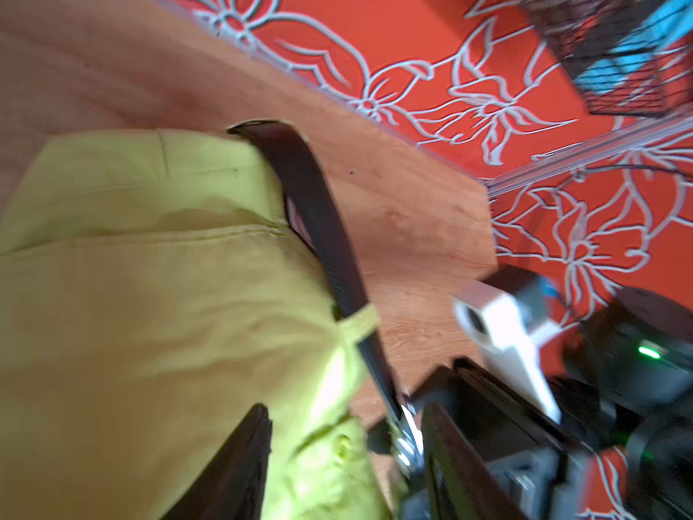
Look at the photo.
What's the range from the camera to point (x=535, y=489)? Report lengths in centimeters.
~17.1cm
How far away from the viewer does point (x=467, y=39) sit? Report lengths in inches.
~15.7in
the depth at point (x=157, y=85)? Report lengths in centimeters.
~29.0cm
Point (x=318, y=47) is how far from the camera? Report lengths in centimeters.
~39.8cm
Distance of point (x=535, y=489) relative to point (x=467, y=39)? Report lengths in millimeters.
~471mm
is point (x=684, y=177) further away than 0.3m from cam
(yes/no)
yes
